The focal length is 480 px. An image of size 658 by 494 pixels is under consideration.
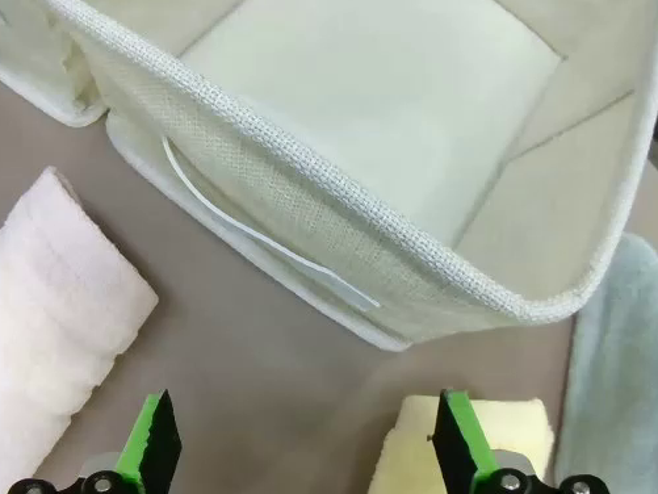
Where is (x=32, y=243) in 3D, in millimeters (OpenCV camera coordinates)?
(-118, -3, 165)

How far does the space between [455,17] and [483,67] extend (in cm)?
4.5

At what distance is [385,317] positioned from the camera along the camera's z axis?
0.668ft

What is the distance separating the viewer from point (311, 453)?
9.41 inches

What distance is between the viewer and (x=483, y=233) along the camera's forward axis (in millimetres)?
245

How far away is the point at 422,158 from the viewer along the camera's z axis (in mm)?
284

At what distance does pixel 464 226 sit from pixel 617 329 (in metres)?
0.12

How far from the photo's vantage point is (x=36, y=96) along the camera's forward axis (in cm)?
24.0

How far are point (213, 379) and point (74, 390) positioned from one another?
0.248 ft

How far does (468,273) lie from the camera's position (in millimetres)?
120

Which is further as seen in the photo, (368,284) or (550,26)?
(550,26)

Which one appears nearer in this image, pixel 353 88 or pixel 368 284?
pixel 368 284

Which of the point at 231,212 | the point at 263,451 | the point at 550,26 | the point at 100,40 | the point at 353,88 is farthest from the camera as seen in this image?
the point at 550,26

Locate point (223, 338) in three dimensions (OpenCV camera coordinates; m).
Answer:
(-0.055, 0.048, 0.244)

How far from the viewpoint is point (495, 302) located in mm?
121

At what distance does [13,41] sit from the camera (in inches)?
7.13

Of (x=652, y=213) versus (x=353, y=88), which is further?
(x=652, y=213)

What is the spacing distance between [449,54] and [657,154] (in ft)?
4.70

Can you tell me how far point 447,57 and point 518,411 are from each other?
233mm

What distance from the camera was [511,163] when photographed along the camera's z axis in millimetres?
281

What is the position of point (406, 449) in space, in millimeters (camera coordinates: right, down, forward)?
(38, 97, 214)

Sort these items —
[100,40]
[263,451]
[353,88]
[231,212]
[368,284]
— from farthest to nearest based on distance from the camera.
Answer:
[353,88] > [263,451] > [231,212] > [368,284] > [100,40]

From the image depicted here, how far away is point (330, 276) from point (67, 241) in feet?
0.34
